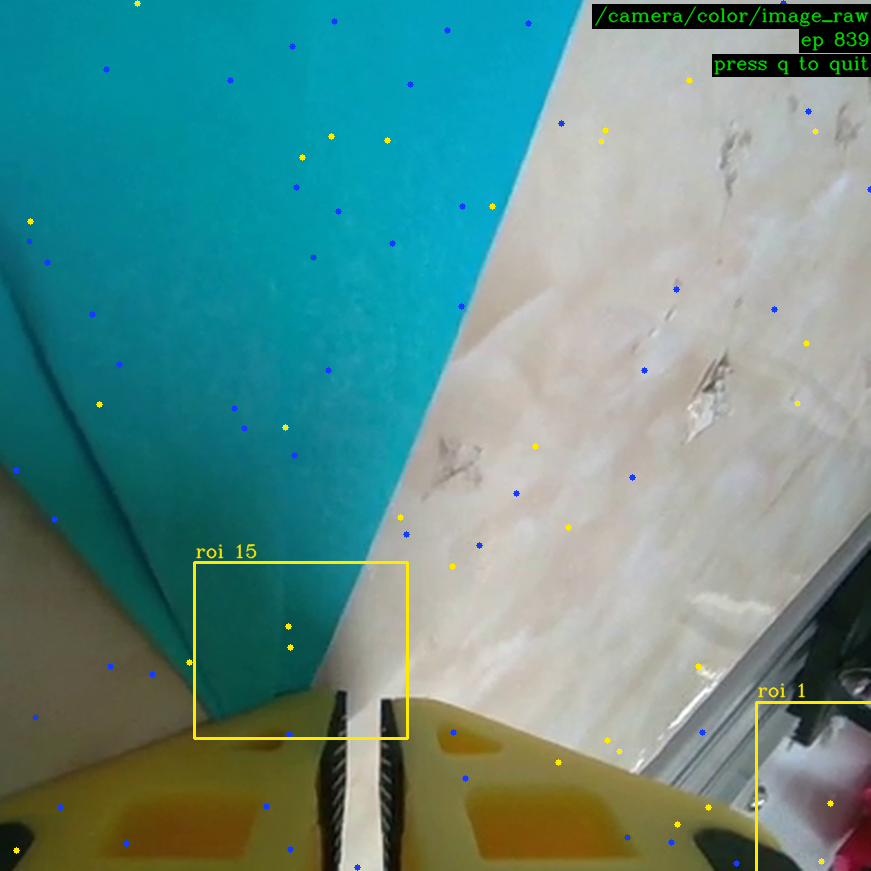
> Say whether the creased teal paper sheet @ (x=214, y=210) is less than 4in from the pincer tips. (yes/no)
yes
